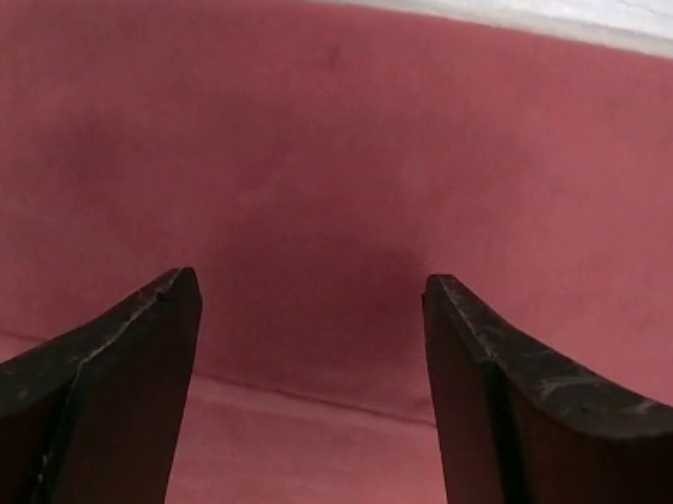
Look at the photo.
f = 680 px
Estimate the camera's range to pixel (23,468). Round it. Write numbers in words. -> seven centimetres
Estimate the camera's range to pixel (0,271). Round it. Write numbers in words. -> sixteen centimetres
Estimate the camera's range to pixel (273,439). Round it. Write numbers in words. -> eighteen centimetres
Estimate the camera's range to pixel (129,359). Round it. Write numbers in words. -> ten centimetres
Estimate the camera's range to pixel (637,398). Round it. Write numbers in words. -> eight centimetres
